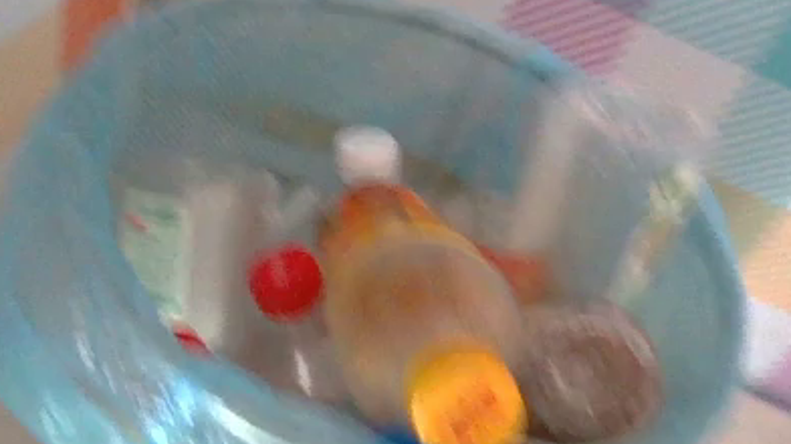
Can you estimate how wide the red cap at (287, 281) actually is? (in centimetres)
I'd estimate 2.9cm.
From where this photo was taken, how far away is the red cap at (287, 281)? (in centimetres)
32.5cm, roughly.
If I'm looking through this camera, how far away is the white cap at (364, 152)? (in centimetres)
About 40.8cm.
